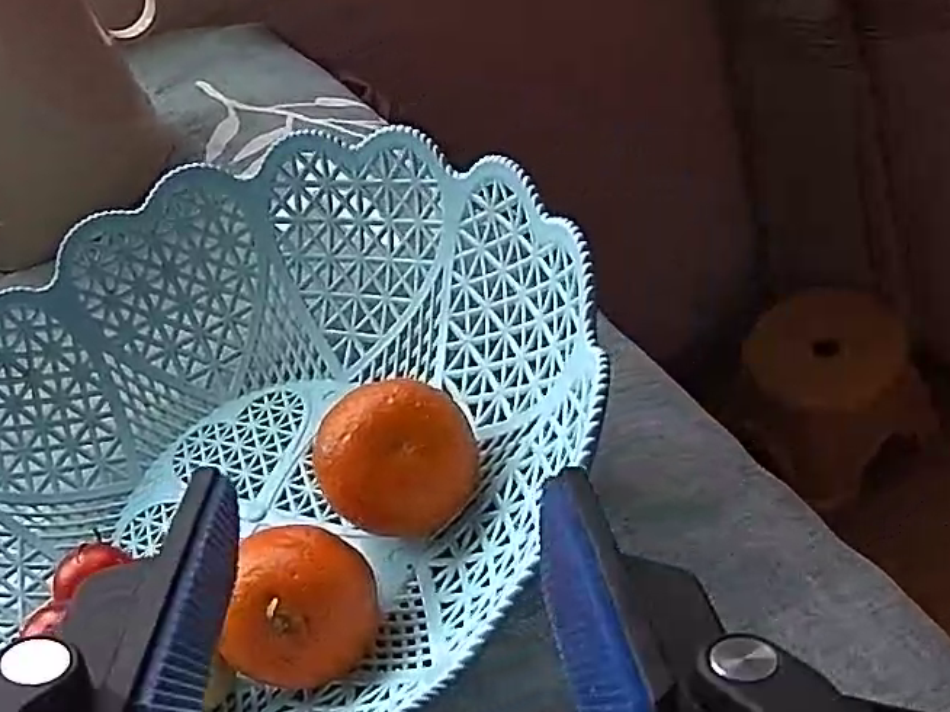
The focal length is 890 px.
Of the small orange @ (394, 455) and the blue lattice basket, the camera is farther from the blue lattice basket.
